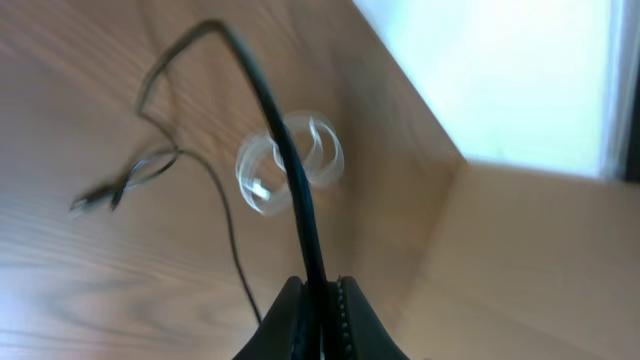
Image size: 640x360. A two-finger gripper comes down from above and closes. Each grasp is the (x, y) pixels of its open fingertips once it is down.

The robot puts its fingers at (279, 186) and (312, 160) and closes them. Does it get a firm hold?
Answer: Yes

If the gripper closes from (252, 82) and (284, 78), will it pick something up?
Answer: No

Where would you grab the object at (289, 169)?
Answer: [[254, 121], [285, 117]]

